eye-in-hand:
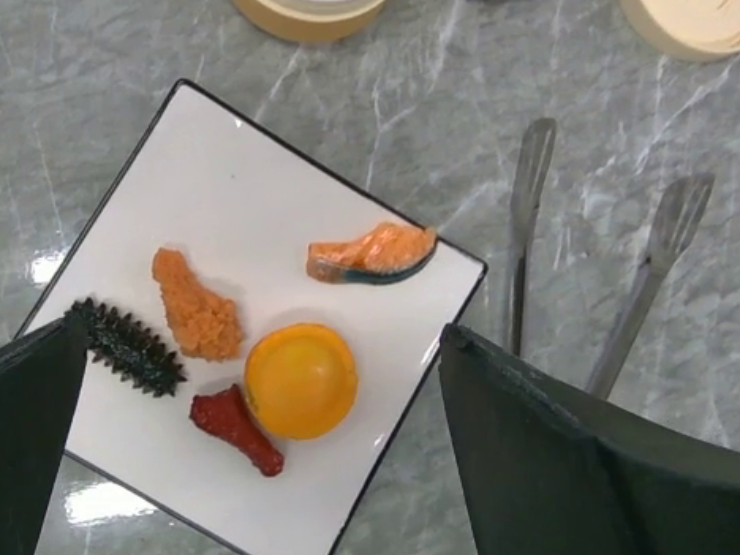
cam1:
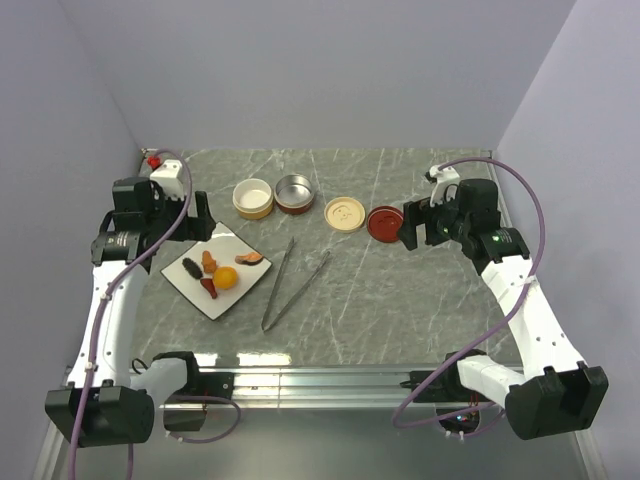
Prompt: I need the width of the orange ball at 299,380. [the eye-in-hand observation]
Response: approximately 0.063 m

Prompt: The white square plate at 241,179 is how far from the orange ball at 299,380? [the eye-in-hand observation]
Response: approximately 0.121 m

